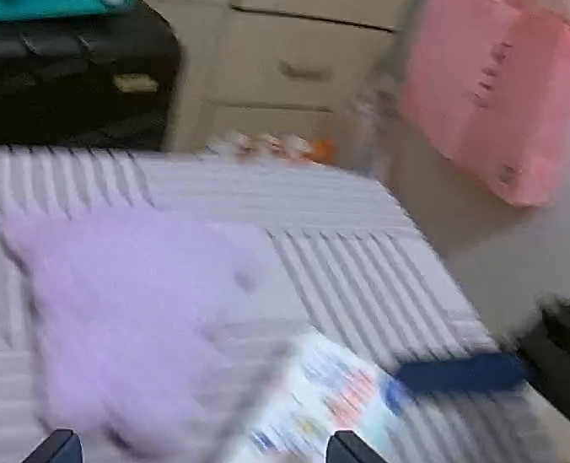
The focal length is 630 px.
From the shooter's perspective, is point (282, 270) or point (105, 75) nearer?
point (282, 270)

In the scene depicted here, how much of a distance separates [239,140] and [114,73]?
458mm

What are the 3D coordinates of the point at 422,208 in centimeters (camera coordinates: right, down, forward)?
(24.9, -4.4, 112.8)

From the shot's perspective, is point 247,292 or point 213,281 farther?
point 247,292

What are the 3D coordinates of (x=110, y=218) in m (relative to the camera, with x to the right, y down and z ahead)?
(-0.063, -0.005, 0.223)

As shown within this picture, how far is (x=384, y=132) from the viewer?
3.881 feet

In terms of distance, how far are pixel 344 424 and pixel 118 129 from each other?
2.287 feet

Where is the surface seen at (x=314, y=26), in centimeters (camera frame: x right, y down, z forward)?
(6.1, -37.4, 110.8)

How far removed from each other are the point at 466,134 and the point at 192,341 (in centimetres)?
78.8

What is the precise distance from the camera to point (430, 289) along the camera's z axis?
1.024 feet

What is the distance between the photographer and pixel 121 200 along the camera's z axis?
11.38 inches

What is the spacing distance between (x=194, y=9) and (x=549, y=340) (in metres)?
0.909

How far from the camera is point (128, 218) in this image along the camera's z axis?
0.735 ft

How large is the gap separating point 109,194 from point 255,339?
0.105 m

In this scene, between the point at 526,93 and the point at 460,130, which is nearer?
the point at 526,93

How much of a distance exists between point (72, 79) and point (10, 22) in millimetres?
113

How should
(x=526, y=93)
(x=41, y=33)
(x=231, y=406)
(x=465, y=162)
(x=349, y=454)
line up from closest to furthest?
(x=349, y=454)
(x=231, y=406)
(x=41, y=33)
(x=526, y=93)
(x=465, y=162)

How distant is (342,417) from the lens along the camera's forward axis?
0.201m

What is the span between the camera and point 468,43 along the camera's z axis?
2.944ft

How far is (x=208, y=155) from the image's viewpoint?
1.202m

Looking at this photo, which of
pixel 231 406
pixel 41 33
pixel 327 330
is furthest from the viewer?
pixel 41 33

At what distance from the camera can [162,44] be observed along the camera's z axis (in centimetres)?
79.2

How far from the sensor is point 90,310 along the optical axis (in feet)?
0.615
